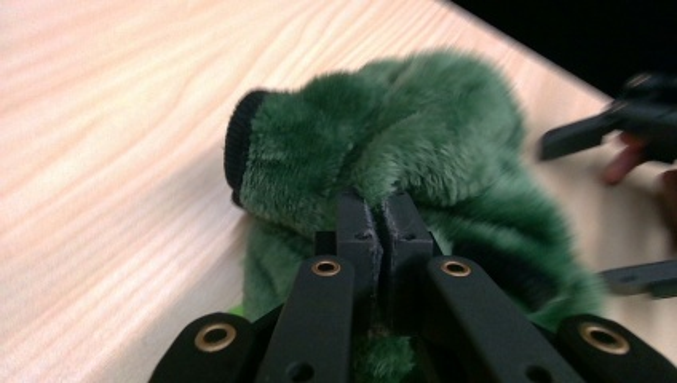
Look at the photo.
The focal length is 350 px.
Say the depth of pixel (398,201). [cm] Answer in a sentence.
The camera is separated from pixel (398,201) by 9.5 cm.
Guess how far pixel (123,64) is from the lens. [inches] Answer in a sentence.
Pixel (123,64) has a depth from the camera of 7.3 in.
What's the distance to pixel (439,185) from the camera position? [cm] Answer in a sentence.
From the lens, pixel (439,185) is about 9.5 cm away.
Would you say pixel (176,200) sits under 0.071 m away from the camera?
No.
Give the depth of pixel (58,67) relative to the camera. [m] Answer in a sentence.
Relative to the camera, pixel (58,67) sits at a depth of 0.173 m.
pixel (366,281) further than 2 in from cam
Yes.
